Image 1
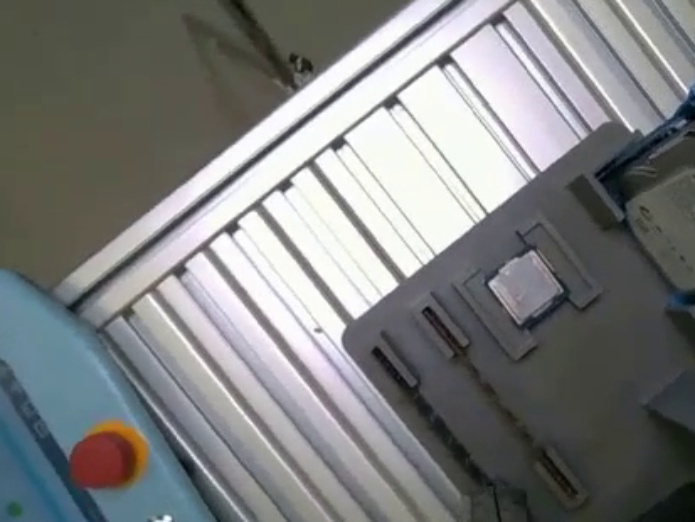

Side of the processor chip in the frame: right.
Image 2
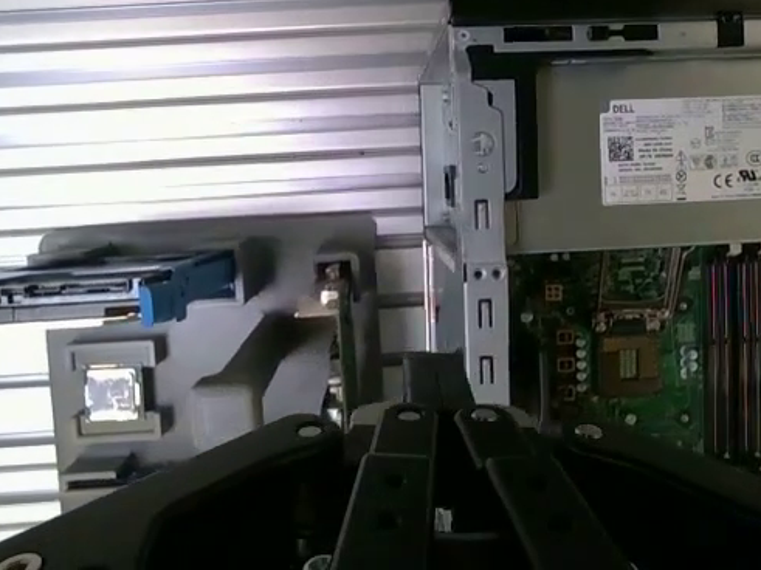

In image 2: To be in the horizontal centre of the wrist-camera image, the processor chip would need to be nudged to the right.
